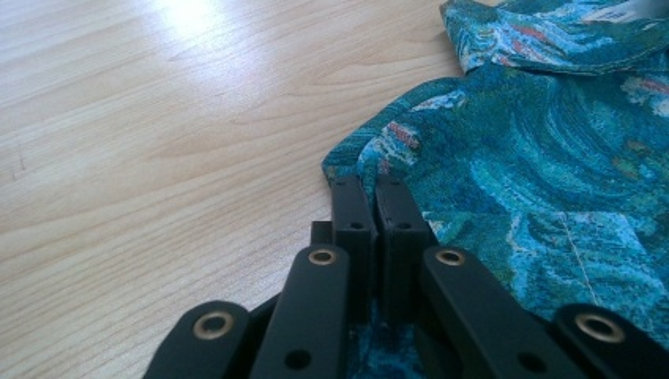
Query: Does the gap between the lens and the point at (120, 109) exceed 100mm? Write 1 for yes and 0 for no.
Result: 1
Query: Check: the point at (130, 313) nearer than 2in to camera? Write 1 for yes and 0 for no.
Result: 0
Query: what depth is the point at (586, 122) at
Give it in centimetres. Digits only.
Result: 11.6
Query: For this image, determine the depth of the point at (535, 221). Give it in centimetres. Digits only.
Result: 9.4
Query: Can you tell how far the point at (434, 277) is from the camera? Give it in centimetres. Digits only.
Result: 6.7
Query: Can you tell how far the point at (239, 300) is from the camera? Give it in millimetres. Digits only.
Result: 104
